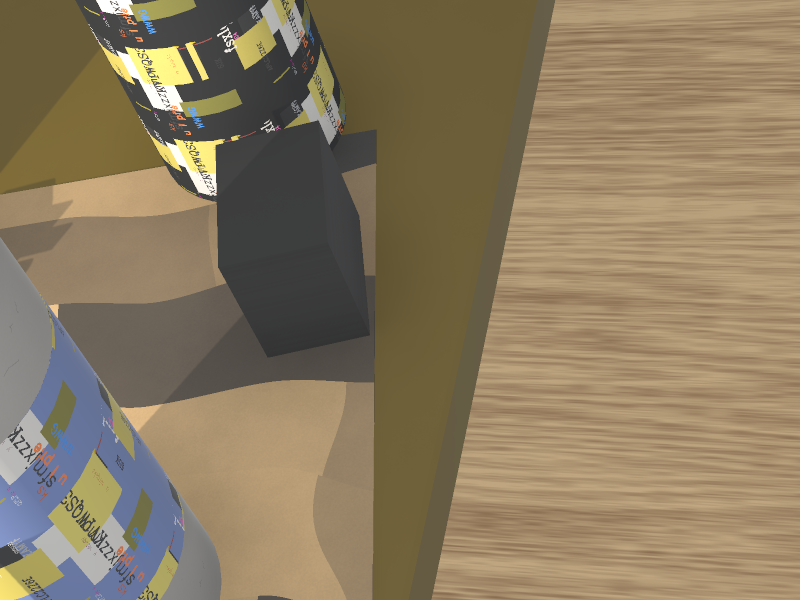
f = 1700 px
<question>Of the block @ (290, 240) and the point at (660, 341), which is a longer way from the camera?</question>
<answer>the point at (660, 341)</answer>
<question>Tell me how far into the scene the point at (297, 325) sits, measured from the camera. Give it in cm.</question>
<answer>roughly 67 cm</answer>
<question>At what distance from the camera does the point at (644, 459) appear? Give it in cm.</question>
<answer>roughly 145 cm</answer>
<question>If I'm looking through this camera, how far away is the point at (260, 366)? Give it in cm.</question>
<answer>roughly 68 cm</answer>
